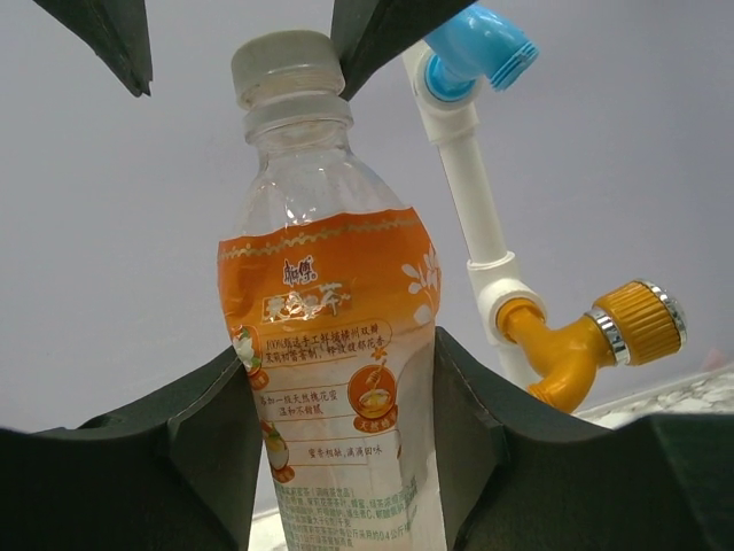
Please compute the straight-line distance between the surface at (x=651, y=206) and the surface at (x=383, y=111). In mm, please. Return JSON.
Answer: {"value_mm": 376}
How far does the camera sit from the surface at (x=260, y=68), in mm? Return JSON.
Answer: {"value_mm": 110}
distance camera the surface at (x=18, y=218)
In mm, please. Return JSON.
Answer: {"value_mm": 548}
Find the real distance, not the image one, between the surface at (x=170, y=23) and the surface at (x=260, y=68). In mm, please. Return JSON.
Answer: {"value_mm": 516}
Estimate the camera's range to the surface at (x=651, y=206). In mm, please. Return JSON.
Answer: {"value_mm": 591}
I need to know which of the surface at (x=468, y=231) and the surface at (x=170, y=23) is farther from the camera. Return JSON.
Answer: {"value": "surface at (x=170, y=23)"}
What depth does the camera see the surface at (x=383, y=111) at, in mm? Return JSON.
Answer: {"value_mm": 545}
